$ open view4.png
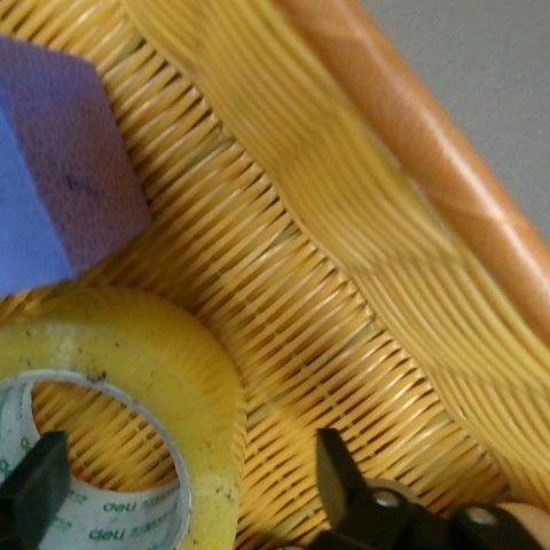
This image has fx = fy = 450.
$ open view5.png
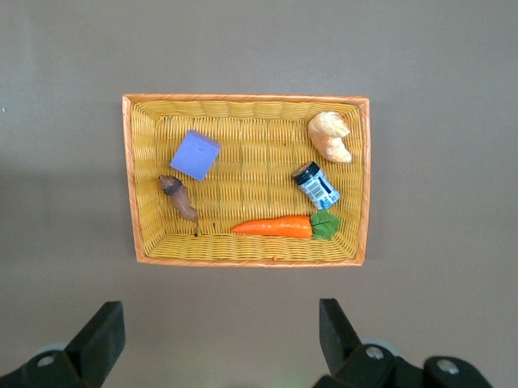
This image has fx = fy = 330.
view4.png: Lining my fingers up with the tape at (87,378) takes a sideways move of 1.1 in left.
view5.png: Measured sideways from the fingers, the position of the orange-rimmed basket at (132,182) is 6.6 in left.
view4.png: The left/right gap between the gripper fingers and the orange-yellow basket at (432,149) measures 2.0 in right.
